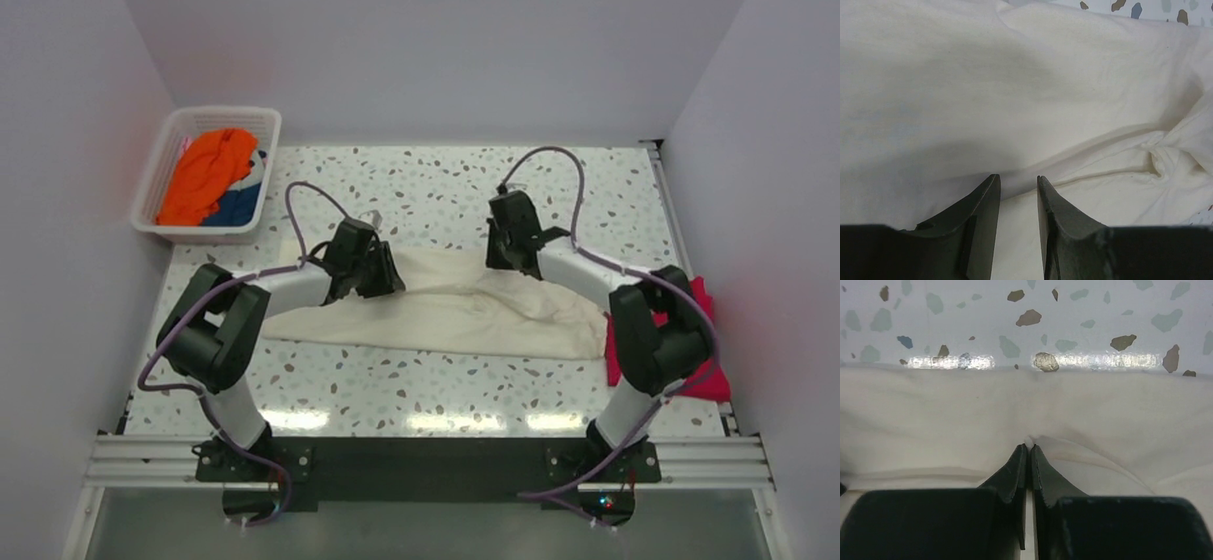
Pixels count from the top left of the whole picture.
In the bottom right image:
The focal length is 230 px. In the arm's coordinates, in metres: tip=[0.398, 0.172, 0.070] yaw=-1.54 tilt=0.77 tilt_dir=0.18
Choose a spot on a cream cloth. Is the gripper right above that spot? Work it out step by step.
Cream cloth: at (956, 414)
Spot straight below the gripper: (1038, 438)
Error right in the image ≈ -0.067 m
Error up in the image ≈ 0.020 m
Image right, in the arm's axes = (cos(yaw), sin(yaw)) = (cos(-1.54), sin(-1.54)) = (0.031, -1.000)
Image up, in the arm's axes = (-sin(yaw), cos(yaw)) = (1.000, 0.031)
Move = error right × image right + error up × image up = -0.067 × (0.031, -1.000) + 0.020 × (1.000, 0.031) = (0.018, 0.068) m
Goal = tip + move = (0.398, 0.172) + (0.018, 0.068) = (0.416, 0.240) m
Distance to move = √(0.018² + 0.068²) = 0.070 m
Lined up (within 0.02 m)? 0.070 ≥ 0.02, so no
